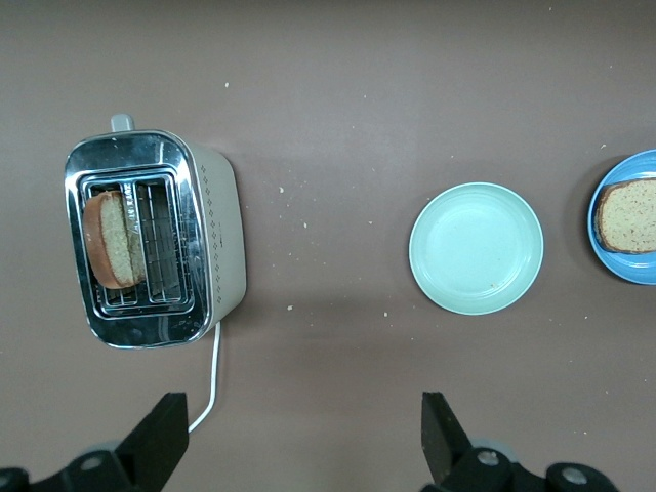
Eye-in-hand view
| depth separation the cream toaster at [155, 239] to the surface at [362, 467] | 7.3 inches |
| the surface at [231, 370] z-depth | 25.5 inches |
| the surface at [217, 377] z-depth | 25.6 inches |
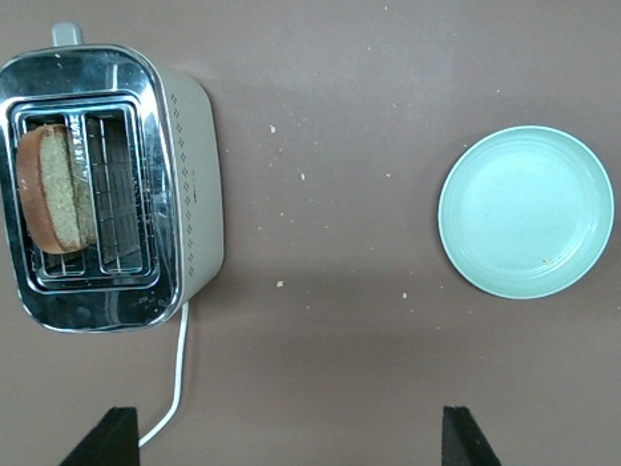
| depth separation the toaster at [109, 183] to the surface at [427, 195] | 5.0 inches |
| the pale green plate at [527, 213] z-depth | 23.3 inches |
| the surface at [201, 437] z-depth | 26.3 inches |
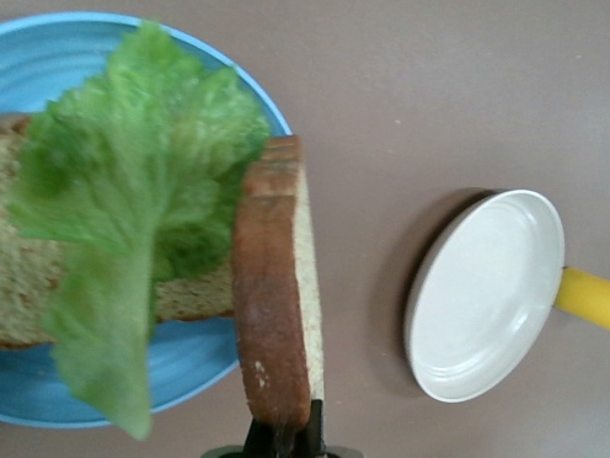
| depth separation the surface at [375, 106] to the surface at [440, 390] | 4.1 inches |
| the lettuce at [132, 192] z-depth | 7.7 inches |
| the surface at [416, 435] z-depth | 17.9 inches |
